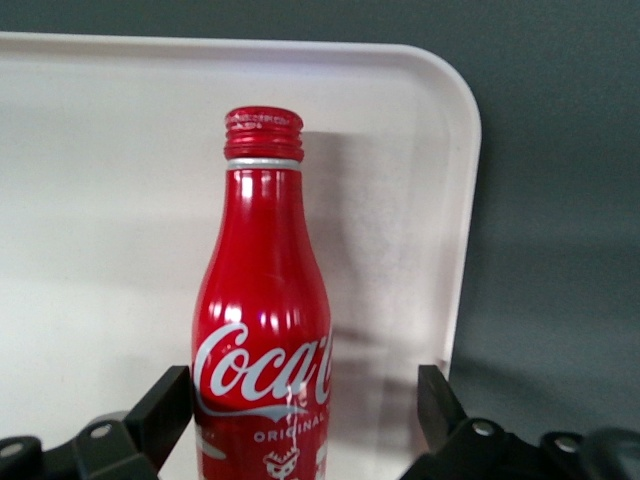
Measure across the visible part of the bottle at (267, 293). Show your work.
Actual size ≈ 4.5 cm
Edges: (200, 293), (325, 293)
Size in pixels = 325 − 200 = 125 px
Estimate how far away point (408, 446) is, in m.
0.177
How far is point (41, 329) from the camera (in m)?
0.205
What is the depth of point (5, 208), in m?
0.204
